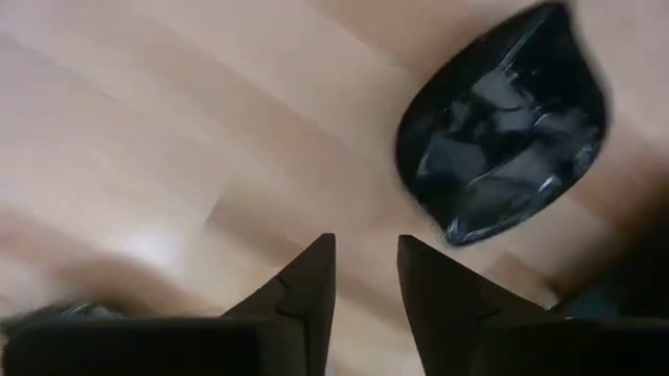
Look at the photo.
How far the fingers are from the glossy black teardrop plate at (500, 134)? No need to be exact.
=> 8 centimetres.
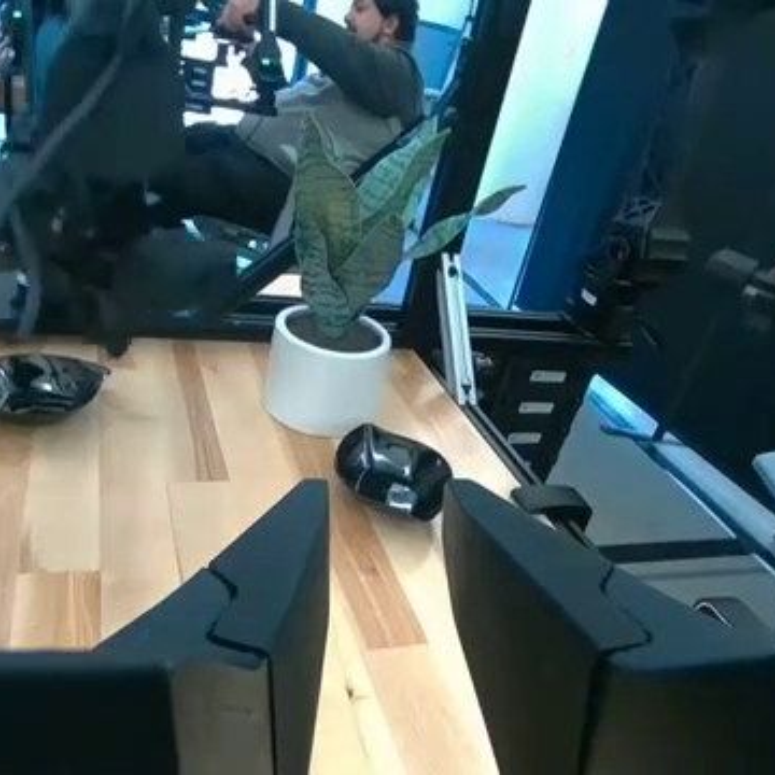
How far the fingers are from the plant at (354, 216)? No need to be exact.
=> 41 centimetres.
